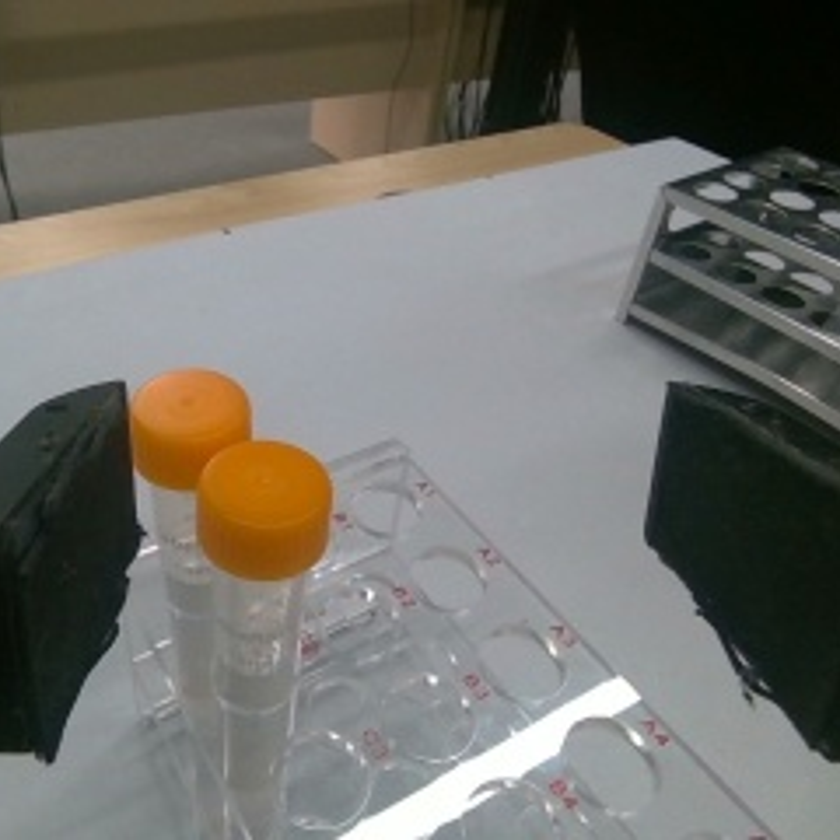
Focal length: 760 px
| the orange cap at pixel (x=267, y=491) measured width | 20 millimetres |
